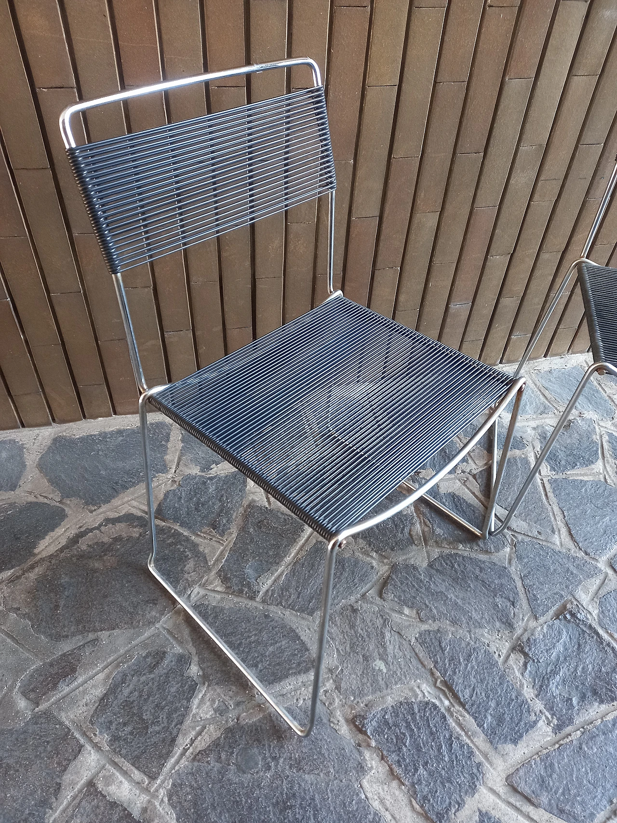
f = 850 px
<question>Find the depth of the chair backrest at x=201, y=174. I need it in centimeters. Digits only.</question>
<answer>121</answer>
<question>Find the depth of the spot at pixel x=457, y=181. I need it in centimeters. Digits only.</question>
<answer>155</answer>
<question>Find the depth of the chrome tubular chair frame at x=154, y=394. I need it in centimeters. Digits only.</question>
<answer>121</answer>
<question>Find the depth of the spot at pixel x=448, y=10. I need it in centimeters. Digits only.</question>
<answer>133</answer>
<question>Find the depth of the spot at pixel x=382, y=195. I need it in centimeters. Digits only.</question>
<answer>153</answer>
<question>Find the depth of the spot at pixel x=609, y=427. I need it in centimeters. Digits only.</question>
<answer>176</answer>
